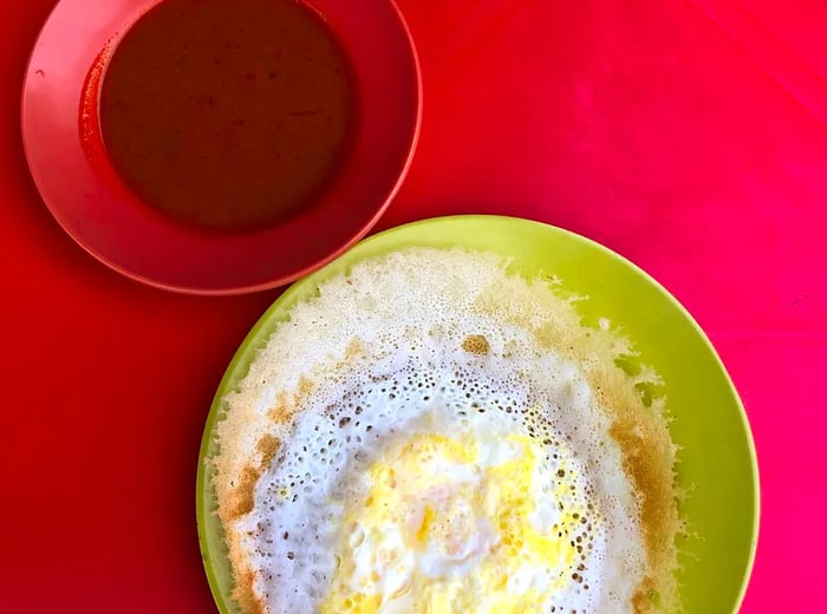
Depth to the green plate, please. 460 mm
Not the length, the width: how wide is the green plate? 208 mm
